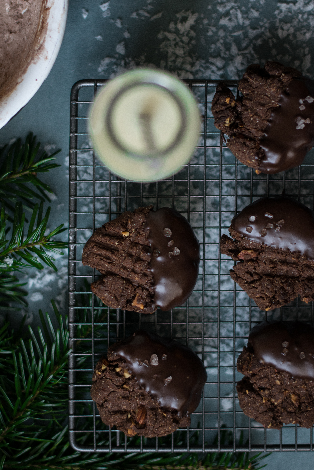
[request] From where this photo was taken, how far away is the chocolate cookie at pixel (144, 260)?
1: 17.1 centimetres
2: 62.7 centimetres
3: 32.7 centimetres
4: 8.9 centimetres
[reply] 3
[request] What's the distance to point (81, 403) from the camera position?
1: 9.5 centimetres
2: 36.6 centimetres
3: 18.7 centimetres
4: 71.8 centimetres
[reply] 2
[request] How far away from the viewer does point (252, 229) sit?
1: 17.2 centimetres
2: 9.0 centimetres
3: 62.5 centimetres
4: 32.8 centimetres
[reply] 4
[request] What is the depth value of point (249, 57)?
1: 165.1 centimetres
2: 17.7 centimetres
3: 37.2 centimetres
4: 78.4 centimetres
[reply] 3
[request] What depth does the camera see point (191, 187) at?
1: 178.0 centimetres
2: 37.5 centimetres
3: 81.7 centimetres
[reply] 2
